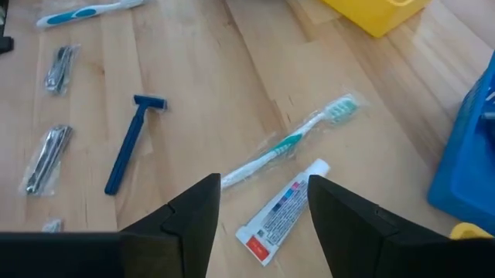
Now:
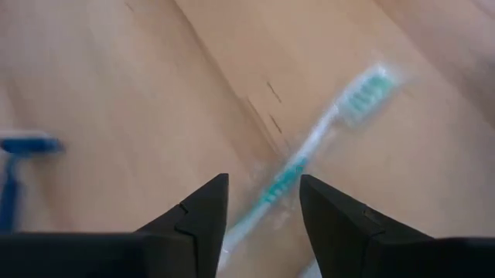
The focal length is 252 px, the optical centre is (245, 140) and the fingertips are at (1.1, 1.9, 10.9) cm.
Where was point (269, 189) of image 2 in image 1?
[277, 145]
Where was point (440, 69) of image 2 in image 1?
[386, 104]
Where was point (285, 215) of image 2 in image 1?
[282, 161]
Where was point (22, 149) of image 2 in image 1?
[146, 102]
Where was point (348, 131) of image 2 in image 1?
[327, 127]
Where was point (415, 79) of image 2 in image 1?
[372, 107]
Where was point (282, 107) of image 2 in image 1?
[293, 108]
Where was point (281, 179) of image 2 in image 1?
[285, 142]
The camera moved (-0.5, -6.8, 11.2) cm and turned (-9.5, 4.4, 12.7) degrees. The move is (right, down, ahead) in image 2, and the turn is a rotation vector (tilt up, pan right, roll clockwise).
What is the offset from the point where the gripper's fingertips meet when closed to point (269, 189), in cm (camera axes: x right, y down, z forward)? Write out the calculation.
Match in image 1: (277, 145)
Lens distortion: small
Without the rotation = (277, 145) rotated by (9.5, -4.4, -12.7) degrees = (254, 98)
Parallax in y = 98 - 189 = -91 px
Pixels from centre = 98 - 140 = -42 px
Depth = (focal length · move down - pixels from centre · move ahead) / parallax = (252 · (-6.8) - (-42) · 11.2) / (-91) = (-1713.6 - (-470.4)) / (-91) = -1243.2 / (-91) = 13.7 cm
Right of the camera = (x - centre x) · depth / focal length = (269 - 245) · 13.7 / 252 = 1.3 cm
Down from the camera = (y - centre y) · depth / focal length = (189 - 140) · 13.7 / 252 = 2.7 cm
From the fingertips = (right, down, depth) - fingertips = (1.3, 2.7, 13.7) - (1.1, 1.9, 10.9) = (0.2, 0.8, 2.8) cm
If I closed now, would that point be between the fingertips? no
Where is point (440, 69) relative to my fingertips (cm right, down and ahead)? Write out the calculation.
Match in image 1: (386, 104)
Lens distortion: small
Without the rotation = (386, 104) rotated by (9.5, -4.4, -12.7) degrees = (352, 34)
Parallax in x = 352 - 440 = -88 px
Pixels from centre = 352 - 245 = 107 px
Depth = (focal length · move right - pixels from centre · move ahead) / parallax = (252 · (-0.5) - 107 · 11.2) / (-88) = (-126 - 1198.4) / (-88) = -1324.4 / (-88) = 15.1 cm
Right of the camera = (x - centre x) · depth / focal length = (440 - 245) · 15.1 / 252 = 11.7 cm
Down from the camera = (y - centre y) · depth / focal length = (69 - 140) · 15.1 / 252 = -4.3 cm
From the fingertips = (right, down, depth) - fingertips = (11.7, -4.3, 15.1) - (1.1, 1.9, 10.9) = (10.6, -6.2, 4.2) cm
If I closed now, would that point be between the fingertips? no
